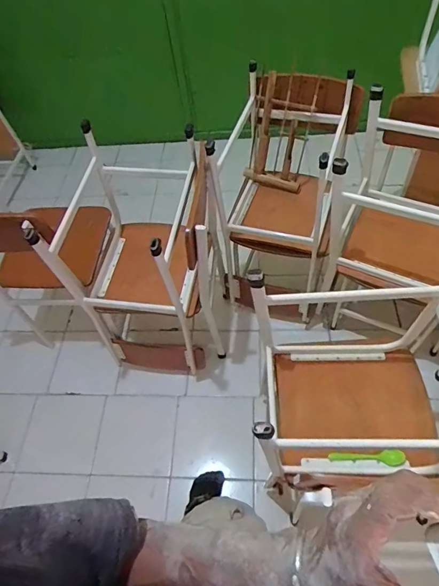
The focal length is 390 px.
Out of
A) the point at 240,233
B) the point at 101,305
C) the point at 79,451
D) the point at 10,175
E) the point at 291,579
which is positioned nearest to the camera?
the point at 291,579

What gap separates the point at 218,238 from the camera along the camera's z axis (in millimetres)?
1502

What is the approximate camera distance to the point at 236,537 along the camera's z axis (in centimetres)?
36.7

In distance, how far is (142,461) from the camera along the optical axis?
1533mm

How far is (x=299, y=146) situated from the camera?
1.423m

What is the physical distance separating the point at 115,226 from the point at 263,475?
1.087m

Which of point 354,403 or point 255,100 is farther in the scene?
point 255,100

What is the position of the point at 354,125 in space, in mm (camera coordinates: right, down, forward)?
(466, -579, 1345)

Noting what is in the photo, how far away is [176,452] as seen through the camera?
150.6 centimetres

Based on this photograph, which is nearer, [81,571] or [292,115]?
[81,571]

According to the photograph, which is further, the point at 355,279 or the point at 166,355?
the point at 166,355

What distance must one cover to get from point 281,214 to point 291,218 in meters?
0.051

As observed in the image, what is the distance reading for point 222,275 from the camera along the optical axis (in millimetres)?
1667

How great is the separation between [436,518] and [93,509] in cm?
27.8

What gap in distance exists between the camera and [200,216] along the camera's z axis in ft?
4.222

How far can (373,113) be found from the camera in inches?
46.58

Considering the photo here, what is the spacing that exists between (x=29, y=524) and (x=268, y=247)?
125.8cm

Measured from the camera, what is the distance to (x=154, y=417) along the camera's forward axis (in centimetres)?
161.9

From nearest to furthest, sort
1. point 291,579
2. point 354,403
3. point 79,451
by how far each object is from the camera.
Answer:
point 291,579 → point 354,403 → point 79,451

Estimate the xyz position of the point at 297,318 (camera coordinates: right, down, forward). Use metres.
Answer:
(0.342, 0.112, 1.712)

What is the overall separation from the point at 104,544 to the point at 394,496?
0.250m

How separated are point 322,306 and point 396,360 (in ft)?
1.792

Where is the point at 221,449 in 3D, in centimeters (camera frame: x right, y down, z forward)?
(0.7, 59.4, 147.8)
